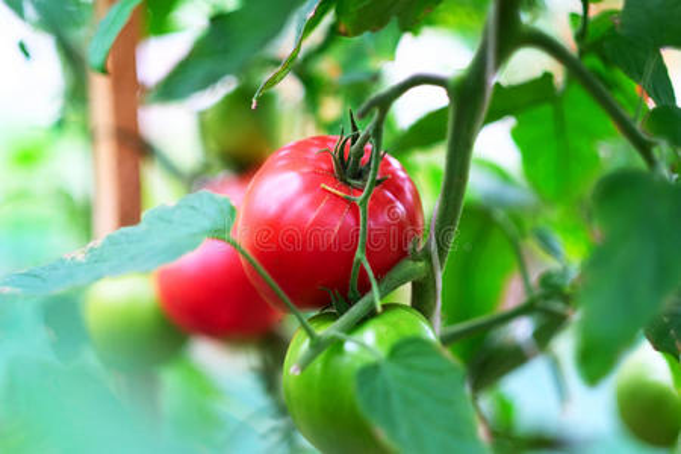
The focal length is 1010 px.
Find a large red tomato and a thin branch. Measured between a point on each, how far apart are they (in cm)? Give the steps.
Large red tomato: at (323, 223), depth ≈ 38.2 cm
Thin branch: at (365, 209), depth ≈ 35.9 cm
Difference across the image ≈ 1.6 cm
Depth difference = 38.2 - 35.9 = 2.3 cm
Distance = √(difference across the image² + depth difference²) = √(1.6² + 2.3²) = 2.8 cm
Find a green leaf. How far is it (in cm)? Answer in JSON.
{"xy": [495, 112], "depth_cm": 47.1}
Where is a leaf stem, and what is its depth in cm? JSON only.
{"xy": [593, 91], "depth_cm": 35.9}
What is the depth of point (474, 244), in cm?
65.6
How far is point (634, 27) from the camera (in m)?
0.40
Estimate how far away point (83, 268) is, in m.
0.36
